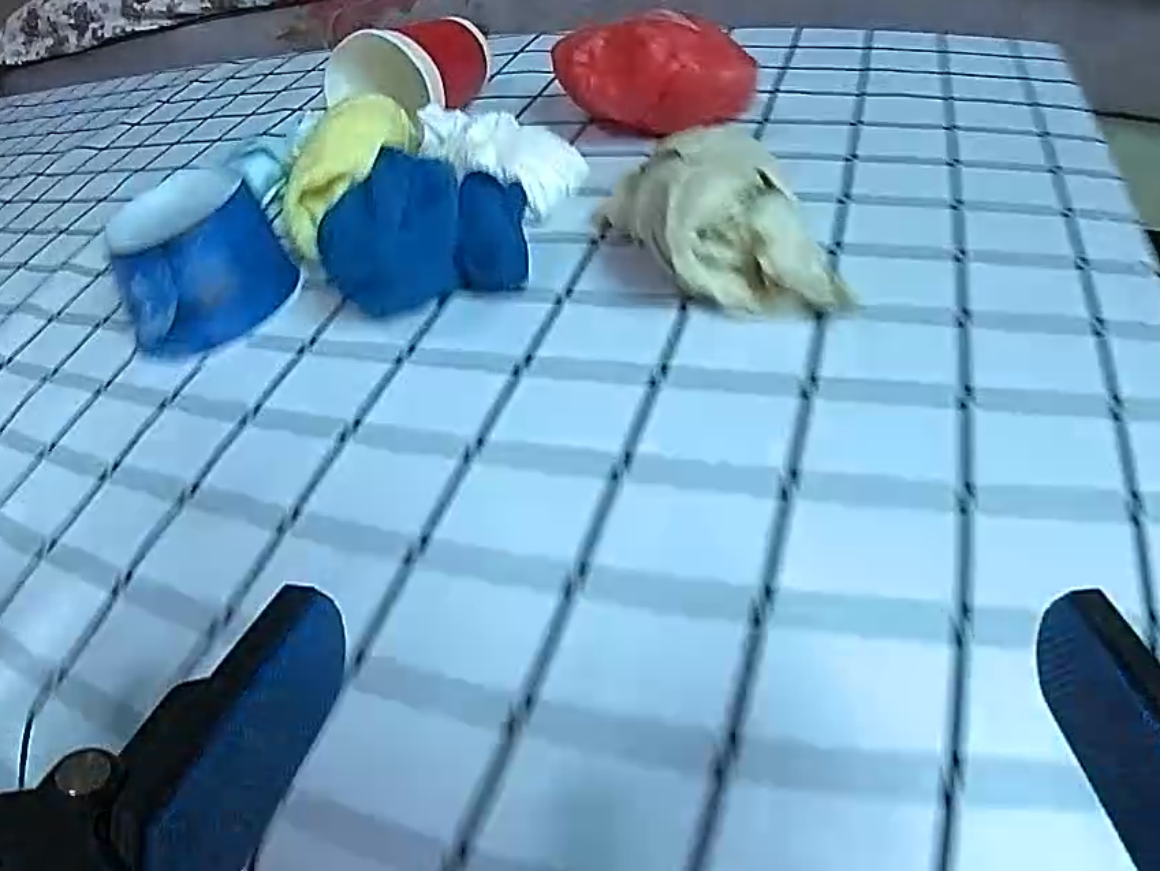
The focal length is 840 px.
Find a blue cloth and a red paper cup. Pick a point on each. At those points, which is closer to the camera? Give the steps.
Blue cloth: pixel (493, 252), depth ≈ 28.8 cm
Red paper cup: pixel (418, 66), depth ≈ 38.6 cm
Depths: 28.8 < 38.6
Closer to the camera: blue cloth
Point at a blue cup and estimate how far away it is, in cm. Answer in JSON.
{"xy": [198, 257], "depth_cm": 27.5}
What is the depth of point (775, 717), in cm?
16.2
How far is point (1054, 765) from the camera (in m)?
0.142
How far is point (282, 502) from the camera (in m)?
0.226
